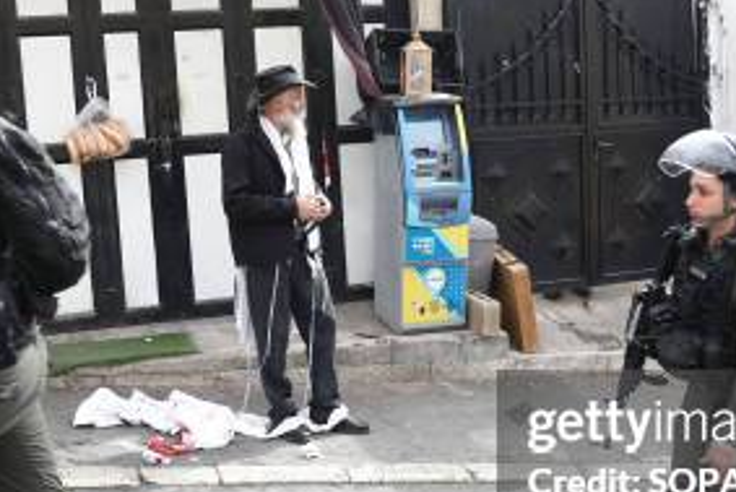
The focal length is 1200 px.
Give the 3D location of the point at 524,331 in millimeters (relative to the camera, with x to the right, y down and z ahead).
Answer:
(1044, 576, 8073)

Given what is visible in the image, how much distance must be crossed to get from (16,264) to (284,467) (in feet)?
10.2

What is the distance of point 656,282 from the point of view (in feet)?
14.1

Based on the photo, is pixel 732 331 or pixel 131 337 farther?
pixel 131 337

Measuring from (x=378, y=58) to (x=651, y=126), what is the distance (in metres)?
2.46

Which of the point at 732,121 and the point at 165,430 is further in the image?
the point at 732,121

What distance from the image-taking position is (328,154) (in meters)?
8.51

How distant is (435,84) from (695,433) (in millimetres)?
4499

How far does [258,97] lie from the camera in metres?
6.18

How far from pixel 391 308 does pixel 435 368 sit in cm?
52

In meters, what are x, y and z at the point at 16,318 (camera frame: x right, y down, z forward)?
(-0.86, 0.18, 2.93)

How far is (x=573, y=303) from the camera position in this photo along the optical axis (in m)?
9.05

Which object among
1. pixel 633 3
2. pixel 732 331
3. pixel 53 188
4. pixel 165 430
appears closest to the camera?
pixel 53 188

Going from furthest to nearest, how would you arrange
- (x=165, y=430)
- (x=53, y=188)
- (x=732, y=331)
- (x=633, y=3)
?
(x=633, y=3) → (x=165, y=430) → (x=732, y=331) → (x=53, y=188)

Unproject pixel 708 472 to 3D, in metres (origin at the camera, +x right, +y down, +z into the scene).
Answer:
(1.12, 0.74, 3.95)

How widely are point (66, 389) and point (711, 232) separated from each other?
14.0 feet

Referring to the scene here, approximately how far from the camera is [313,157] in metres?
8.48

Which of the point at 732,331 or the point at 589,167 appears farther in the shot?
the point at 589,167

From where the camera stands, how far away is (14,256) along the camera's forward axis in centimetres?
295

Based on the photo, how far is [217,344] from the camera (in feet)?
25.2

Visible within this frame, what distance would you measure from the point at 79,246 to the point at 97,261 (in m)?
5.18

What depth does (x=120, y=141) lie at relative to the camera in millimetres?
3188

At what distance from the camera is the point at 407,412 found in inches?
279
